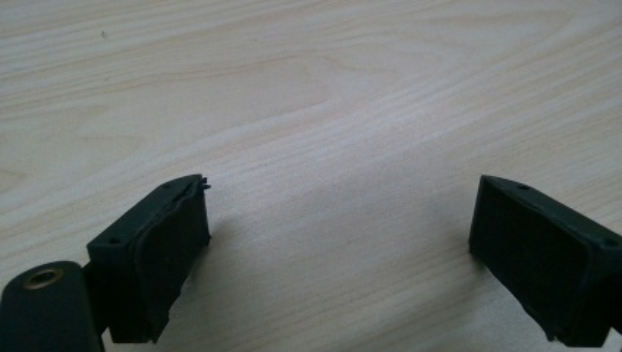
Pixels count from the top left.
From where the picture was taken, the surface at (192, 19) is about 15.6 cm away.
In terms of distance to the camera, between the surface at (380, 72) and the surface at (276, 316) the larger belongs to the surface at (380, 72).
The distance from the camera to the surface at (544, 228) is 6.5 cm.
